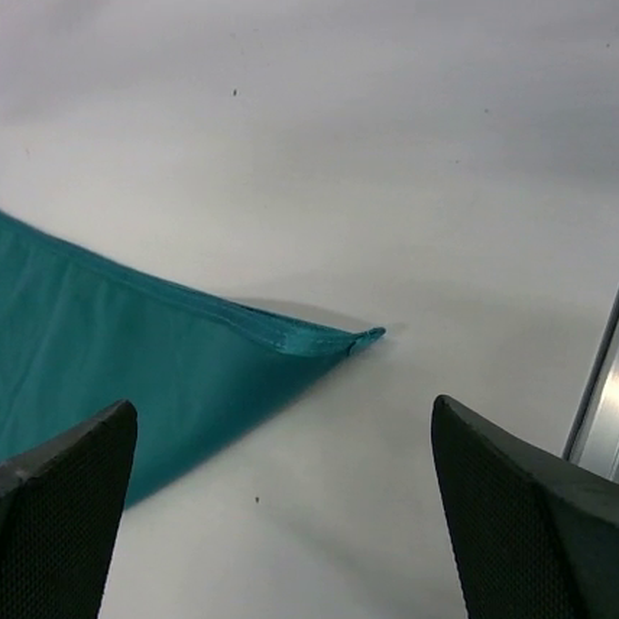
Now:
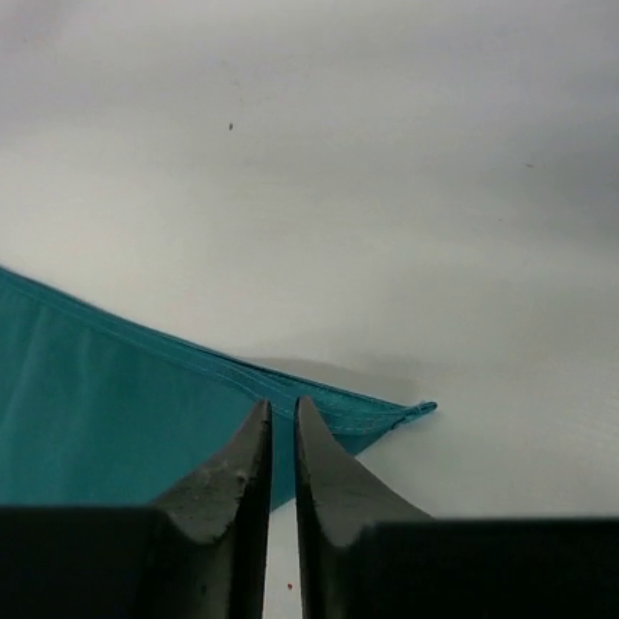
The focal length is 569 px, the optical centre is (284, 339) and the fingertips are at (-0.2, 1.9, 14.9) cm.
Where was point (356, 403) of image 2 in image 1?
[318, 333]
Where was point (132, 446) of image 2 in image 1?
[135, 380]
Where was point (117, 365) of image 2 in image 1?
[127, 310]
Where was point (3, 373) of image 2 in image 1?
[35, 324]
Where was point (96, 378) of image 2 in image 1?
[109, 322]
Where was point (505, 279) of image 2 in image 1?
[458, 216]
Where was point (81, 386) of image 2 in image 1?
[97, 331]
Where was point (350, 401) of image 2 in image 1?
[314, 330]
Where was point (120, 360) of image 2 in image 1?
[130, 306]
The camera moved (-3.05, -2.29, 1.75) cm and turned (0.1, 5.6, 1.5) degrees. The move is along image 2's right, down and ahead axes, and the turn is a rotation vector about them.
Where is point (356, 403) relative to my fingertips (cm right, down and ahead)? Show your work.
Match in image 1: (318, 333)
Lens distortion: small
Without the rotation = (318, 333) rotated by (-0.1, -5.6, -1.5) degrees = (262, 334)
Parallax in x = 262 - 356 = -94 px
Pixels from centre = 262 - 284 = -22 px
Depth = (focal length · move right - pixels from centre · move ahead) / parallax = (569 · (-3.05) - (-22) · 1.75) / (-94) = (-1735.45 - (-38.5)) / (-94) = -1696.95 / (-94) = 18.1 cm
Right of the camera = (x - centre x) · depth / focal length = (356 - 284) · 18.1 / 569 = 2.3 cm
Down from the camera = (y - centre y) · depth / focal length = (403 - 339) · 18.1 / 569 = 2.0 cm
Offset = (right, down, depth) - fingertips = (2.3, 2.0, 18.1) - (-0.2, 1.9, 14.9) = (2.5, 0.1, 3.2) cm
Is that point where the fingertips would close? no
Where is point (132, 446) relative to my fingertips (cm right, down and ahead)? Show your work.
Match in image 1: (135, 380)
Lens distortion: small
Without the rotation = (135, 380) rotated by (-0.1, -5.6, -1.5) degrees = (75, 387)
Parallax in y = 387 - 446 = -59 px
Pixels from centre = 387 - 339 = 48 px
Depth = (focal length · move down - pixels from centre · move ahead) / parallax = (569 · (-2.29) - 48 · 1.75) / (-59) = (-1303.01 - 84) / (-59) = -1387.01 / (-59) = 23.5 cm
Right of the camera = (x - centre x) · depth / focal length = (132 - 284) · 23.5 / 569 = -6.3 cm
Down from the camera = (y - centre y) · depth / focal length = (446 - 339) · 23.5 / 569 = 4.4 cm
Offset = (right, down, depth) - fingertips = (-6.3, 4.4, 23.5) - (-0.2, 1.9, 14.9) = (-6.1, 2.5, 8.6) cm
Is that point where the fingertips would close? no
